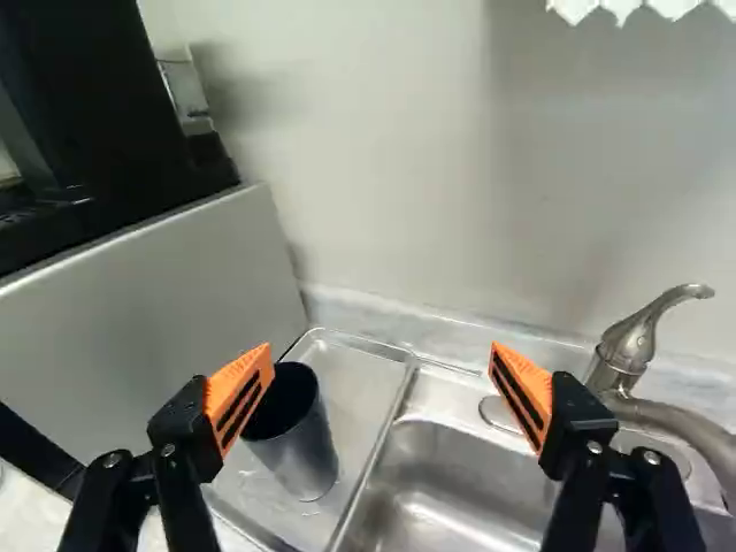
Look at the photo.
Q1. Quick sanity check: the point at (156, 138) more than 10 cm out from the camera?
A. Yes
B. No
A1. A

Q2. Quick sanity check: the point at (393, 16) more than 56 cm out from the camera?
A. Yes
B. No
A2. B

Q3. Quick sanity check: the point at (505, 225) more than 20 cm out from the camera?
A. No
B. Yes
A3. B

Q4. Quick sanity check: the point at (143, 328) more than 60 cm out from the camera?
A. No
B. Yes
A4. A

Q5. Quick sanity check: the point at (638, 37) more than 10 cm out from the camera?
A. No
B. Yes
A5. B

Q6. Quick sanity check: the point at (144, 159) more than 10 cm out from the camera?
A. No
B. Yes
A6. B

